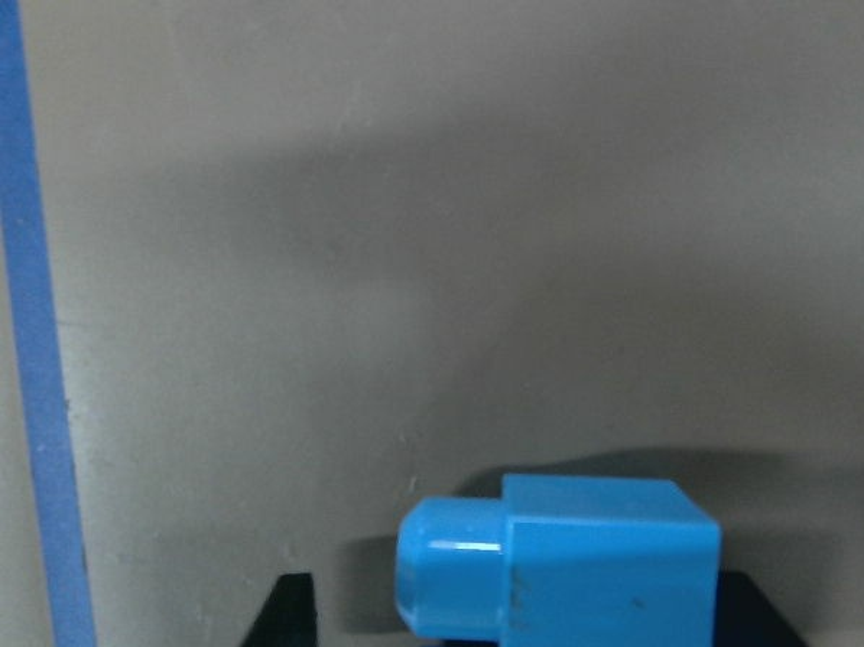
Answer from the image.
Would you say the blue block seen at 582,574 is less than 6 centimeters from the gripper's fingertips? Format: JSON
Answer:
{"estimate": true}
